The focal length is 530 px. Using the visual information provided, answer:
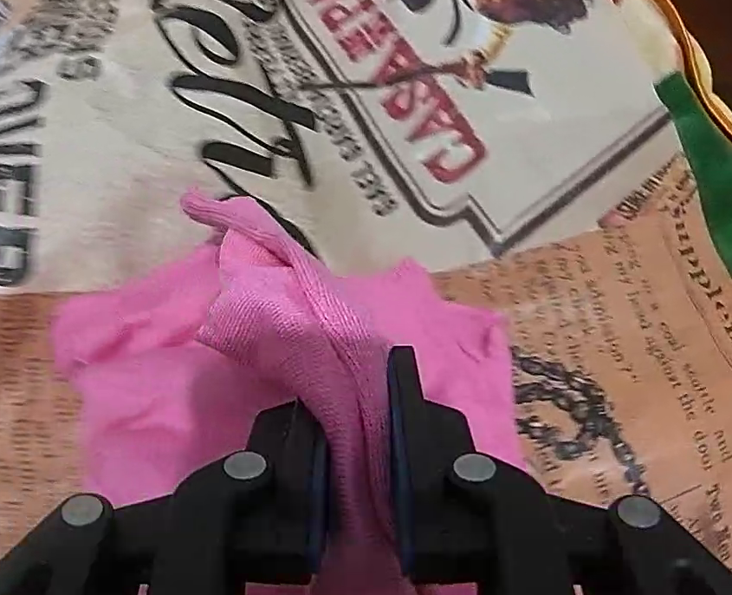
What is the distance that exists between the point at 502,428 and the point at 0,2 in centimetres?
46.3

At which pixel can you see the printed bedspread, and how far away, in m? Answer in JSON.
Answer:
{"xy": [447, 88], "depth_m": 0.309}

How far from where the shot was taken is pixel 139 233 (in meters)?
0.226

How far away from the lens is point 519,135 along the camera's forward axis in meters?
0.300

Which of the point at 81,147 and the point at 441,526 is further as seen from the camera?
the point at 81,147

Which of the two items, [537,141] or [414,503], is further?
[537,141]

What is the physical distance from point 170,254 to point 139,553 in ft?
0.594

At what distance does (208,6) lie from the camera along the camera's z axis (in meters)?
0.289

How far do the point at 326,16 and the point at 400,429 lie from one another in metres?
0.318

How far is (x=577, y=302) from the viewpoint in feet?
0.900

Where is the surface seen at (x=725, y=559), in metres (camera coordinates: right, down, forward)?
(0.183, 0.142, 0.204)

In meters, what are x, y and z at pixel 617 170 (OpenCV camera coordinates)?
(0.151, -0.072, 0.287)

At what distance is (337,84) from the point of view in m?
0.312

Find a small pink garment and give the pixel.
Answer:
(152, 357)

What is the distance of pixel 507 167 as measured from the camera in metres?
0.298

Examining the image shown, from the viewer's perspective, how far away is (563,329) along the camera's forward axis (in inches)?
10.69

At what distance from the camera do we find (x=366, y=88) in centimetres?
31.5

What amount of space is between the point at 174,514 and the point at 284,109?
10.59 inches
